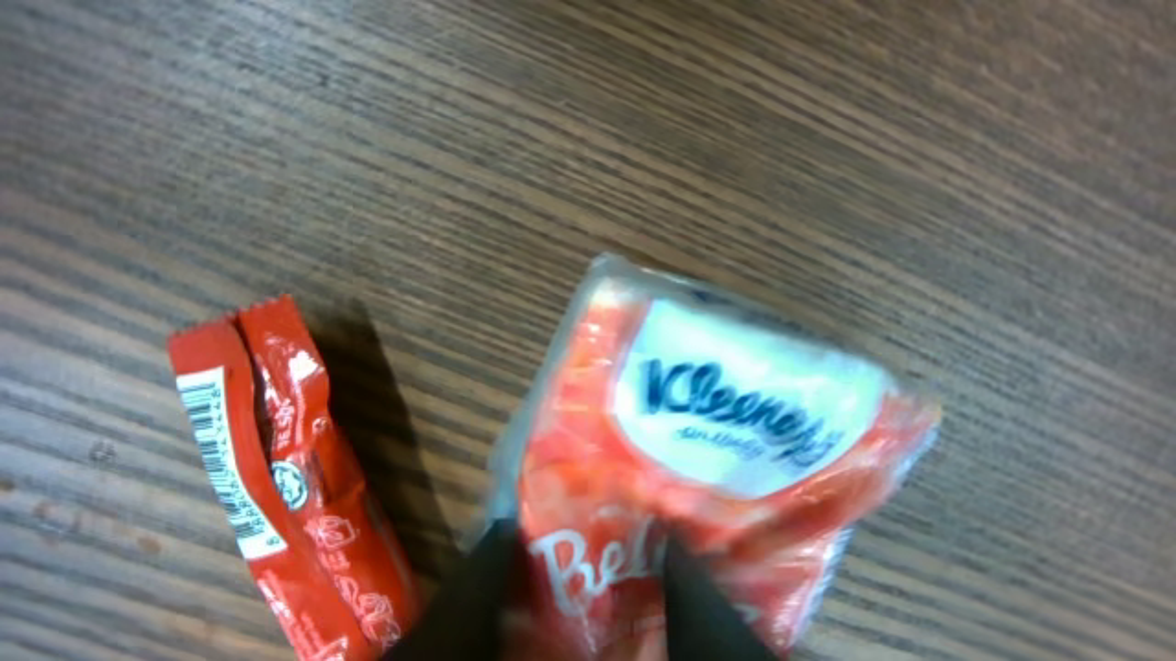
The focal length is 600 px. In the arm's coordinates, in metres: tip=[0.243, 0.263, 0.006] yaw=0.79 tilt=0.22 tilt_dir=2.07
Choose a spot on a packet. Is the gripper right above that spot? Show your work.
Packet: pixel (320, 548)
Going straight down, the gripper lands at: (581, 547)
Error right in the image ≈ -0.042 m
Error up in the image ≈ -0.003 m
Image right, in the arm's axes = (cos(yaw), sin(yaw)) = (cos(0.79), sin(0.79)) = (0.704, 0.710)
Image up, in the arm's axes = (-sin(yaw), cos(yaw)) = (-0.710, 0.704)
Move = error right * image right + error up * image up = -0.042 * (0.704, 0.710) + (-0.003) * (-0.710, 0.704) = (-0.027, -0.032) m
Goal = tip + move = (0.243, 0.263) + (-0.027, -0.032) = (0.216, 0.231) m
Length of the move = sqrt((-0.027)^2 + (-0.032)^2) = 0.042 m
Lined up (within 0.02 m)? 0.042 >= 0.02, so no
